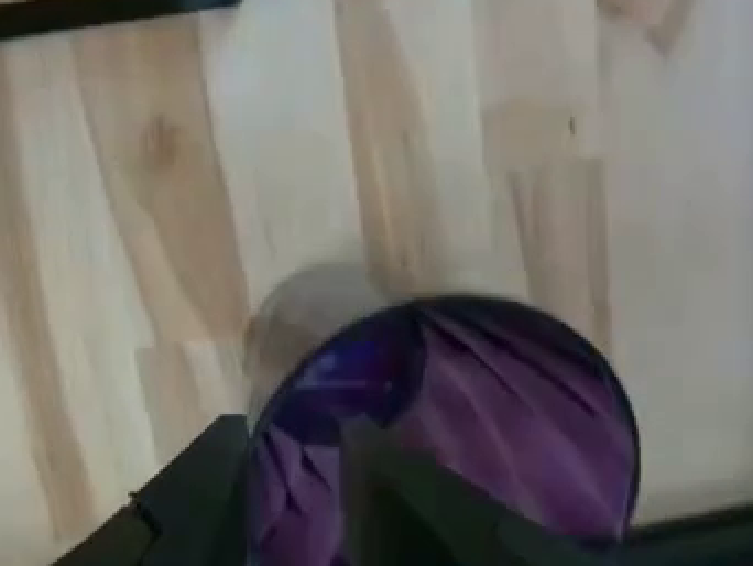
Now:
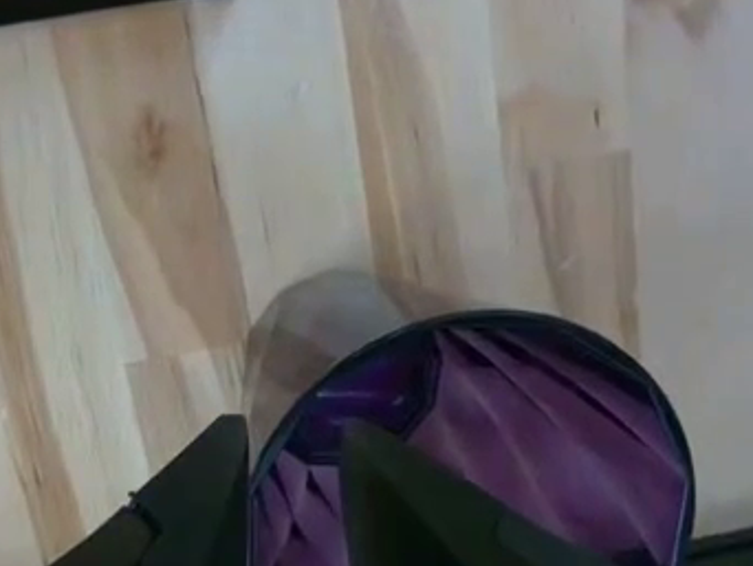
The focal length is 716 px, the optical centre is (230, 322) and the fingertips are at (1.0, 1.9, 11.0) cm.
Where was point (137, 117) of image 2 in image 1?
[148, 123]
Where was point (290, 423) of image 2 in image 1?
[287, 396]
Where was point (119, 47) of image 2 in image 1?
[133, 58]
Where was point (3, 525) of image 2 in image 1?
[19, 504]
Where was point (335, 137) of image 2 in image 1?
[330, 142]
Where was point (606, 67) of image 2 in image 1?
[580, 80]
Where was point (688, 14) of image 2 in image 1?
[656, 32]
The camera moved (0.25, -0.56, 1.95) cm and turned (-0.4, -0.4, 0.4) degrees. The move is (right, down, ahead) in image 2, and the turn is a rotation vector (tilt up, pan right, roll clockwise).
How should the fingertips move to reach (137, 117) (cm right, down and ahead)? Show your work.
In image 1: (148, 123)
Lens distortion: small
Corrected for the turn = (148, 123) rotated by (0.4, 0.4, -0.4) degrees = (151, 118)
Disparity in x = 151 - 137 = 14 px
Pixels from centre = 151 - 230 = -79 px
Depth = (focal length × move right - pixels from centre × move ahead) / disparity = (716 × 0.25 - (-79) × 1.95) / 14 = (179 - (-154.05)) / 14 = 333.05 / 14 = 23.8 cm
Right of the camera = (x - centre x) × depth / focal length = (137 - 230) × 23.8 / 716 = -3.1 cm
Down from the camera = (y - centre y) × depth / focal length = (117 - 322) × 23.8 / 716 = -6.8 cm
Offset = (right, down, depth) - fingertips = (-3.1, -6.8, 23.8) - (1.0, 1.9, 11.0) = (-4.1, -8.7, 12.8) cm
Between the fingers? no
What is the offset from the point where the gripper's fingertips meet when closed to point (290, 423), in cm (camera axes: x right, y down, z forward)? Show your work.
In image 1: (287, 396)
Lens distortion: small
Corrected for the turn = (287, 396) rotated by (0.4, 0.4, -0.4) degrees = (292, 391)
Disparity in y = 391 - 423 = -32 px
Pixels from centre = 391 - 322 = 69 px
Depth = (focal length × move down - pixels from centre × move ahead) / disparity = (716 × (-0.56) - 69 × 1.95) / (-32) = (-400.96 - 134.55) / (-32) = -535.51 / (-32) = 16.7 cm
Right of the camera = (x - centre x) × depth / focal length = (290 - 230) × 16.7 / 716 = 1.4 cm
Down from the camera = (y - centre y) × depth / focal length = (423 - 322) × 16.7 / 716 = 2.4 cm
Offset = (right, down, depth) - fingertips = (1.4, 2.4, 16.7) - (1.0, 1.9, 11.0) = (0.4, 0.5, 5.7) cm
Between the fingers? no
